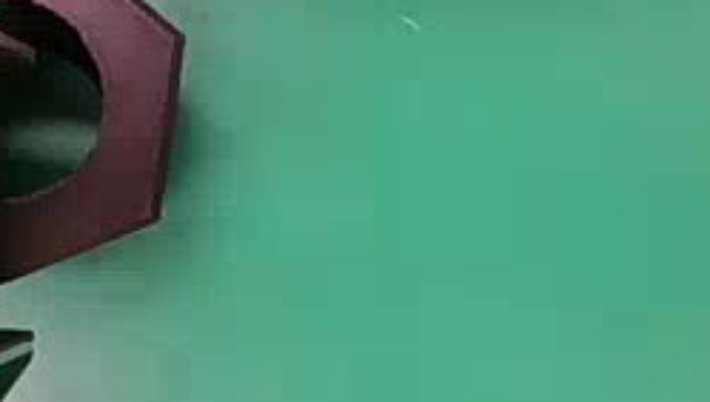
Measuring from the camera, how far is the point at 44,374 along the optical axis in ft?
0.681

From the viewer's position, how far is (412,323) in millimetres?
246

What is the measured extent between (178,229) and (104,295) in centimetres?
3.5

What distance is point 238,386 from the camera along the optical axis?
0.226 meters

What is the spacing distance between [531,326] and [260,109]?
142 millimetres

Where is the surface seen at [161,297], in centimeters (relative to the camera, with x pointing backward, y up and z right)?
(-22.0, -3.5, -7.1)

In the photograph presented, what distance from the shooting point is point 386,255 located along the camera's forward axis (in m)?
0.243

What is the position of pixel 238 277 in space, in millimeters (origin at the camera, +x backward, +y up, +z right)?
(-227, -29, -44)

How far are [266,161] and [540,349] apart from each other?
5.42 inches

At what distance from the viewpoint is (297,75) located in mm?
236

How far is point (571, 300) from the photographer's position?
269 mm

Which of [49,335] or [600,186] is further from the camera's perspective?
[600,186]

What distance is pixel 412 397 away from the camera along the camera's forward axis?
0.805 feet

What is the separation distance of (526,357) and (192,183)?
0.153m

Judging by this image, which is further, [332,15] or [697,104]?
[697,104]

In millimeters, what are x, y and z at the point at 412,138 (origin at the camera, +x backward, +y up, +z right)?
(-248, 25, 22)

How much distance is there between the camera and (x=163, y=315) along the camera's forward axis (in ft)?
0.721

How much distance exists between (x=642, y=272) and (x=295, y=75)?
0.174 m

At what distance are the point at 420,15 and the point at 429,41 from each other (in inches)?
0.43

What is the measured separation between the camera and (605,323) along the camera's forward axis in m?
0.274

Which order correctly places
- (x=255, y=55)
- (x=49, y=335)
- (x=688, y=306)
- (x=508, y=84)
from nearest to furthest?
1. (x=49, y=335)
2. (x=255, y=55)
3. (x=508, y=84)
4. (x=688, y=306)

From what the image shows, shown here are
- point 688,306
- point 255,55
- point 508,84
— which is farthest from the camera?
point 688,306

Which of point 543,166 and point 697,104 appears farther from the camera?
point 697,104
